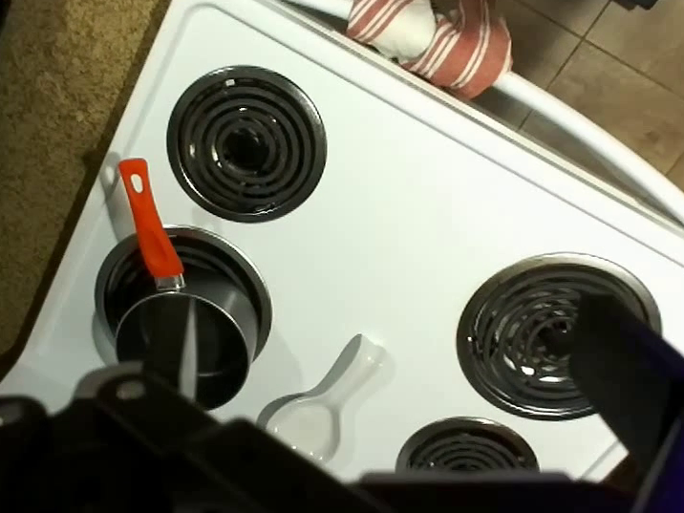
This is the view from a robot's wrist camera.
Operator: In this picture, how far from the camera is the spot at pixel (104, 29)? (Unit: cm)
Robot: 79
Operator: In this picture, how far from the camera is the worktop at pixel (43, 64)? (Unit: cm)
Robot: 81
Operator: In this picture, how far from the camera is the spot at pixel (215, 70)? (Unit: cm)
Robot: 77
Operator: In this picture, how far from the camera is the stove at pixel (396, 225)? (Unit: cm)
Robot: 84
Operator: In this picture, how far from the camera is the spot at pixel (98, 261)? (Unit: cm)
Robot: 87
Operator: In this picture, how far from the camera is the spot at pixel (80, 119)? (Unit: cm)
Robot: 84
